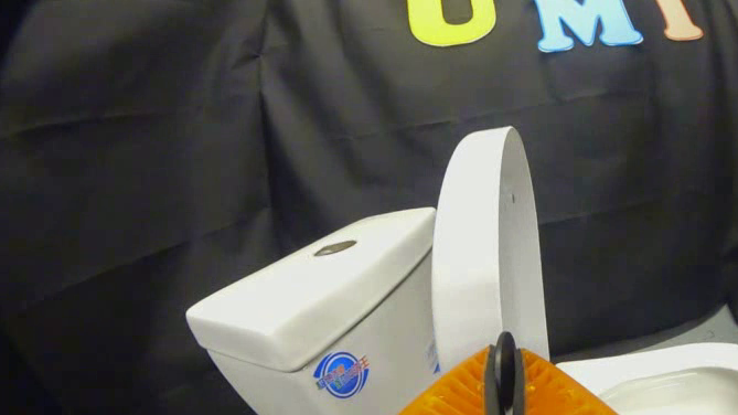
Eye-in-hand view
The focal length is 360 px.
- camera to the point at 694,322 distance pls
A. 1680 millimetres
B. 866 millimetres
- B
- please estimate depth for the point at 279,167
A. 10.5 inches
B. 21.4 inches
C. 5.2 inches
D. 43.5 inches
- D
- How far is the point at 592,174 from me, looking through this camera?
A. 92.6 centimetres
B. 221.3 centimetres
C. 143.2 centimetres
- A
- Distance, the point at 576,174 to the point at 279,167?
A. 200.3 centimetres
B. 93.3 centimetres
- B
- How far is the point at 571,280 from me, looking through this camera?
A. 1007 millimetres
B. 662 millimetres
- A
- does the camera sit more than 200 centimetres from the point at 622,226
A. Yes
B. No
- B
